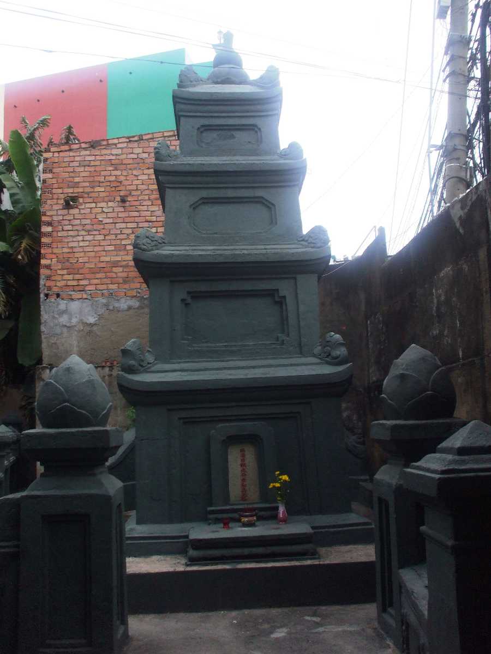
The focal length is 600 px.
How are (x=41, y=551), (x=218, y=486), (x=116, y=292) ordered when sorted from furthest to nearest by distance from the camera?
1. (x=116, y=292)
2. (x=218, y=486)
3. (x=41, y=551)

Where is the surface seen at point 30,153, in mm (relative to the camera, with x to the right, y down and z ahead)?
(-4445, -3586, 12508)

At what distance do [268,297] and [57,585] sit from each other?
4.17 m

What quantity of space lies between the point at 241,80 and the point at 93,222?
453 cm

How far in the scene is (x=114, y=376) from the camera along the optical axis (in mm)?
10711

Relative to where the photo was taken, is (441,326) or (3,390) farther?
(3,390)

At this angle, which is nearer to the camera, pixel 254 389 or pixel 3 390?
pixel 254 389

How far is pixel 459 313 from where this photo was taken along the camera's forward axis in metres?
6.04

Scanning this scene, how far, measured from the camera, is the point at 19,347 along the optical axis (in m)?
11.2

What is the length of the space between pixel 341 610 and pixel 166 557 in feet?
5.38

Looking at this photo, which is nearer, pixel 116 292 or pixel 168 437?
pixel 168 437

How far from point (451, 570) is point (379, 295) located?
6843 mm

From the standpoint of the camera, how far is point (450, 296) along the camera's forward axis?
6.30 meters

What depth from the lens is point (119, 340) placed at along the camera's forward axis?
11070 mm

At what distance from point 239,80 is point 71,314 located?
17.3ft

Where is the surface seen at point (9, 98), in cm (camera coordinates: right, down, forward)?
(-741, -715, 1892)

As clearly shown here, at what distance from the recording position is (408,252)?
25.6 ft

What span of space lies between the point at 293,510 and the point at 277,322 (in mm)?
2037

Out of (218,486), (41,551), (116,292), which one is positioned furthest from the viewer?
(116,292)

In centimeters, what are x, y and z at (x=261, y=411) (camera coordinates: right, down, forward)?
(17, 87, 623)

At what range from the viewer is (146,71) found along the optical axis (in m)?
17.4

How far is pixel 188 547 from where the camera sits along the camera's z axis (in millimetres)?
5383

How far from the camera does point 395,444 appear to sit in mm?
3469
